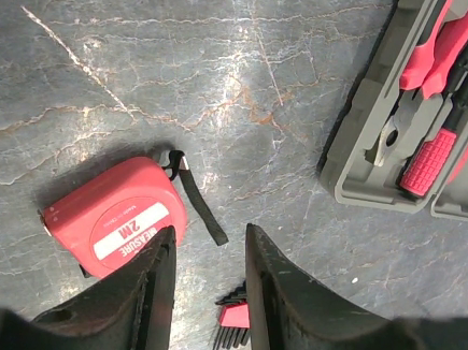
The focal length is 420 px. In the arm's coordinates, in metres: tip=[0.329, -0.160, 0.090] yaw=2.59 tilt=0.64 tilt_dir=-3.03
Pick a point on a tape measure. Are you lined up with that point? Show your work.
Tape measure: pixel (104, 222)
Where the gripper would land if lowered vertically: (140, 167)
Error right in the image ~ -0.021 m
Error up in the image ~ -0.021 m
Image right, in the arm's axes = (cos(yaw), sin(yaw)) = (cos(2.59), sin(2.59)) = (-0.852, 0.524)
Image up, in the arm's axes = (-sin(yaw), cos(yaw)) = (-0.524, -0.852)
Move = error right * image right + error up * image up = -0.021 * (-0.852, 0.524) + (-0.021) * (-0.524, -0.852) = (0.029, 0.007) m
Goal = tip + move = (0.329, -0.160) + (0.029, 0.007) = (0.358, -0.153) m
Distance to move = sqrt(0.029**2 + 0.007**2) = 0.030 m
Lined up (within 0.02 m)? 0.030 >= 0.02, so no
